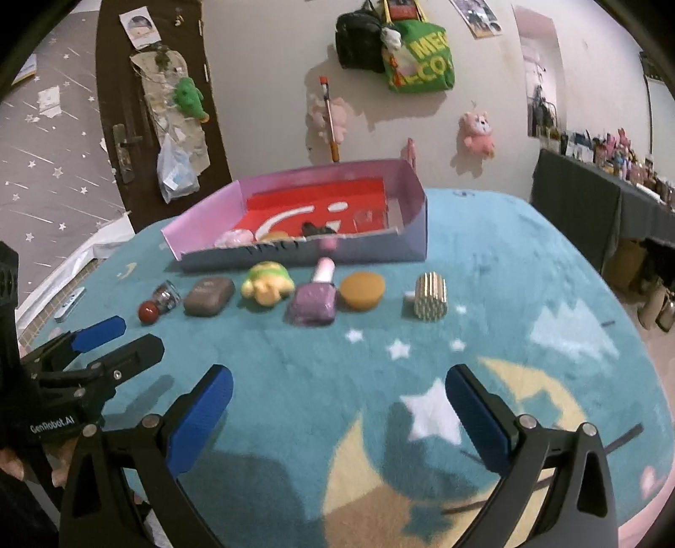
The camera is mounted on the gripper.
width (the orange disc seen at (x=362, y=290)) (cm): 3.7
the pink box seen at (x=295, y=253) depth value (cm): 25.9
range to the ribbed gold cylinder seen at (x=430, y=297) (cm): 17.6
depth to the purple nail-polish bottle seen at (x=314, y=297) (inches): 8.0
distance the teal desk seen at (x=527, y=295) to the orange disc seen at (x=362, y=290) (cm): 15.4
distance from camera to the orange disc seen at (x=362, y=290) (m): 0.207
